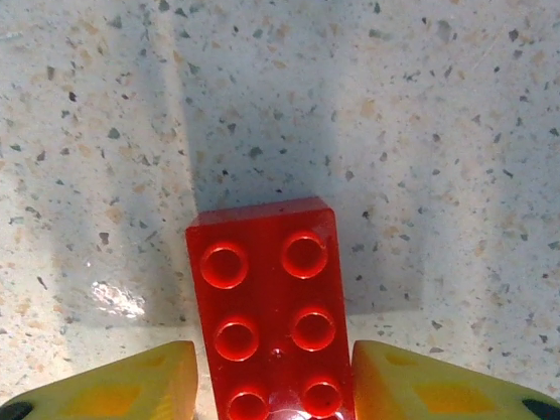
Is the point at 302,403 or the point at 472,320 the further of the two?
the point at 472,320

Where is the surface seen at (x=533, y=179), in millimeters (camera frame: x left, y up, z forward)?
(-65, 8, 103)

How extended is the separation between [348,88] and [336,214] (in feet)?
0.102

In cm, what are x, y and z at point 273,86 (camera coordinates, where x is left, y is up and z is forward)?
(0.2, 3.0, 9.5)

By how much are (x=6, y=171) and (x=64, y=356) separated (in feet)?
0.167

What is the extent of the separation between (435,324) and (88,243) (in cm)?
9.5

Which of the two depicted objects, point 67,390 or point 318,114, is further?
point 318,114

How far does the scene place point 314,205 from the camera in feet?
0.285

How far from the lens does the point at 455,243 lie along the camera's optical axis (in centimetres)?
10.4

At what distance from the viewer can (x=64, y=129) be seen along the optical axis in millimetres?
94

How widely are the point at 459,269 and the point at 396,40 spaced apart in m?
0.061

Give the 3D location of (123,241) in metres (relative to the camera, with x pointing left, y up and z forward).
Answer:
(0.040, -0.008, 0.100)

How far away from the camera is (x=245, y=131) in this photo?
9.7cm

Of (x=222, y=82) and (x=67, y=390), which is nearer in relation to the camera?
(x=67, y=390)

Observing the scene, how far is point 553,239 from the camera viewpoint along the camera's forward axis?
106 mm

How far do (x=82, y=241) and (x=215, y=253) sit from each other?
43 mm

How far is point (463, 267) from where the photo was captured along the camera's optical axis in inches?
4.16

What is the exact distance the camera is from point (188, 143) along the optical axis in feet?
0.316

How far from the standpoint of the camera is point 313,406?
8.5 cm

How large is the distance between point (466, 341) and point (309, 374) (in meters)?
0.051

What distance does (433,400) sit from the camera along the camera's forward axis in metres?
0.071
